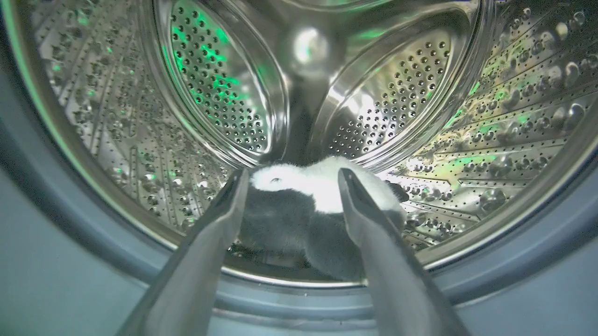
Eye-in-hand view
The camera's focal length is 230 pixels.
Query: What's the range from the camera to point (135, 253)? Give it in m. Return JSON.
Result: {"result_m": 0.152}
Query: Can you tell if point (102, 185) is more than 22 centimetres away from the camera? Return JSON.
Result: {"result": false}
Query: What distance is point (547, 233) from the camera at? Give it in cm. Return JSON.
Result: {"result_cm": 12.4}
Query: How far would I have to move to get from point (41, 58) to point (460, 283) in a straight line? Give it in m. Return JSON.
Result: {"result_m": 0.290}
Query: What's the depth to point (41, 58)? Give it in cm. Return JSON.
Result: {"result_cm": 12.1}
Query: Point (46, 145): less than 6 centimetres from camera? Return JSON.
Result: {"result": false}
